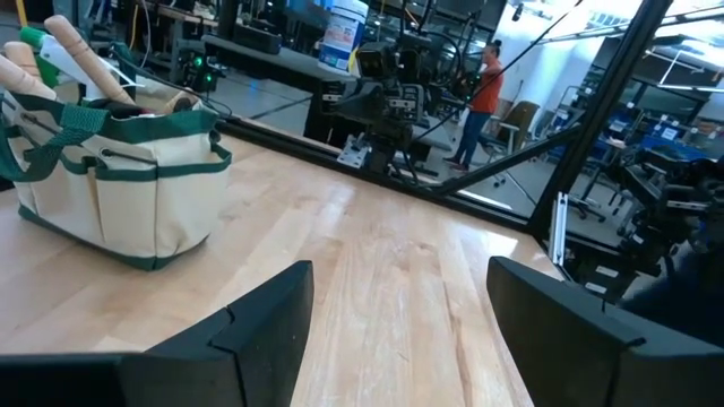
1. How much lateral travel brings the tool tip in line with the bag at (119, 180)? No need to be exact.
20 centimeters to the left
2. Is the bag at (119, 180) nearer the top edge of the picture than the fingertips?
Yes
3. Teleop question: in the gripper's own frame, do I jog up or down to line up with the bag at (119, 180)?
Down
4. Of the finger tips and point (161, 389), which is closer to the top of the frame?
The finger tips
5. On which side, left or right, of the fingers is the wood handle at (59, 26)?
Left
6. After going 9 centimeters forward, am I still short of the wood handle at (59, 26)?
Yes
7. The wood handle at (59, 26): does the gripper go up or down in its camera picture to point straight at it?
Up
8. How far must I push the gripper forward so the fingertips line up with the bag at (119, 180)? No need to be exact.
17 centimeters
